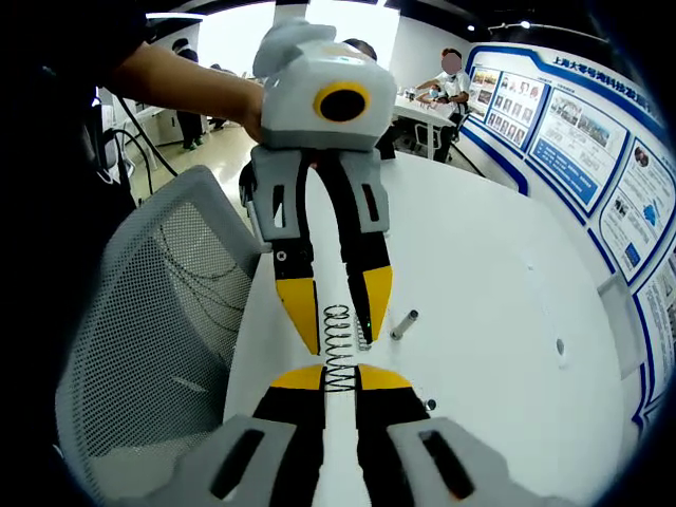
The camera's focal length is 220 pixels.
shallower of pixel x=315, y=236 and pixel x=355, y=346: pixel x=355, y=346
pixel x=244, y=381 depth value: 205 mm
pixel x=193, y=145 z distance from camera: 2321 mm
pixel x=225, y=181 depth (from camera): 1827 mm
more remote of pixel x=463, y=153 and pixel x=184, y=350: pixel x=463, y=153
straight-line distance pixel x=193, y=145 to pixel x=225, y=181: 1406 mm
